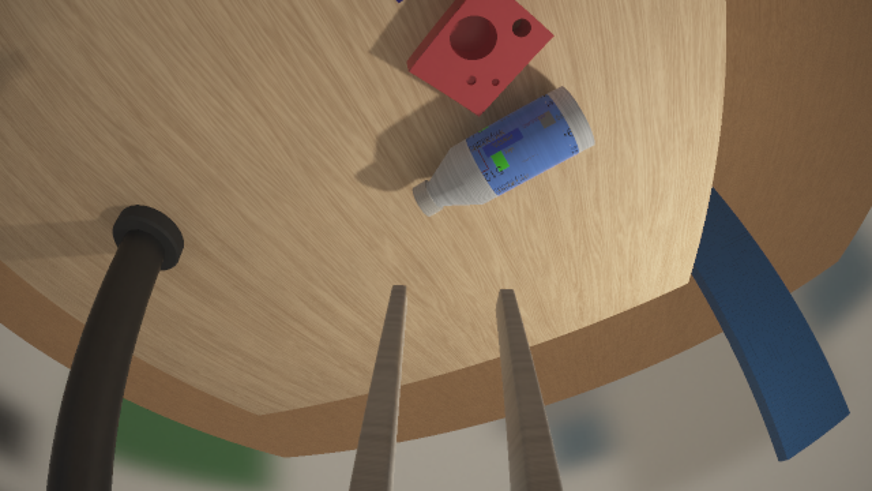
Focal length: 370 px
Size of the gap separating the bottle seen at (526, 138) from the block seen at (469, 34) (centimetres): 1.3
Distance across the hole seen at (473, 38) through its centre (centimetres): 3.4
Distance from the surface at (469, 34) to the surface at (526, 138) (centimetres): 9.1
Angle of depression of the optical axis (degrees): 42
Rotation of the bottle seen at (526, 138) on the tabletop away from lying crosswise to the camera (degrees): 32
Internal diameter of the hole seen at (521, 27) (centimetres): 1.4
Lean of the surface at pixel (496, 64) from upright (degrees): 90
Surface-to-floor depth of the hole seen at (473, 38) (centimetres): 2.1
